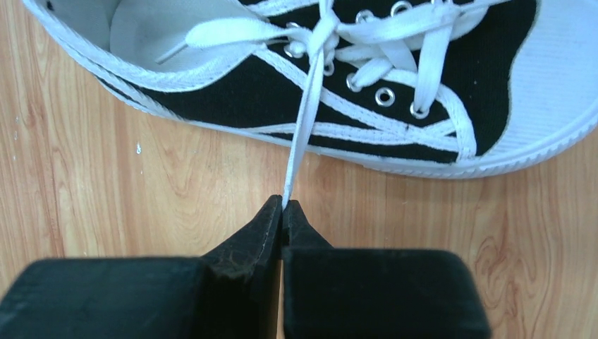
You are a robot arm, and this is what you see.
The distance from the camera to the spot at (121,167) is 8.1 inches.
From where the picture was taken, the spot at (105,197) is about 8.3 inches away.
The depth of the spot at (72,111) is 8.0 inches.
